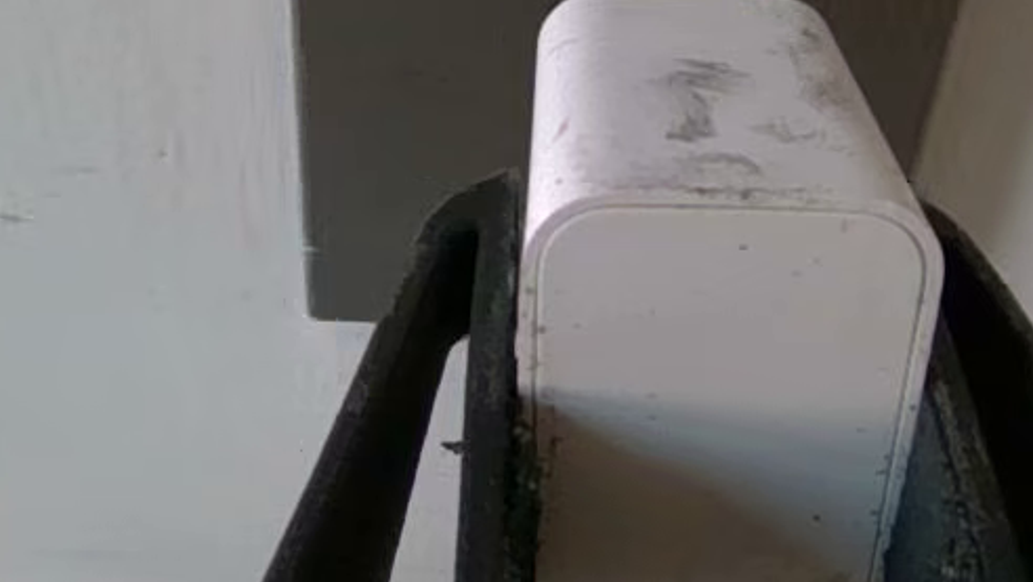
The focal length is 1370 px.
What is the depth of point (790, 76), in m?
0.108
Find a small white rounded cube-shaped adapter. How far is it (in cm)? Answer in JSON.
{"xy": [733, 263], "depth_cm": 9.2}
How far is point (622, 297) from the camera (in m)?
0.093
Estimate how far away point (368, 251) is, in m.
0.198
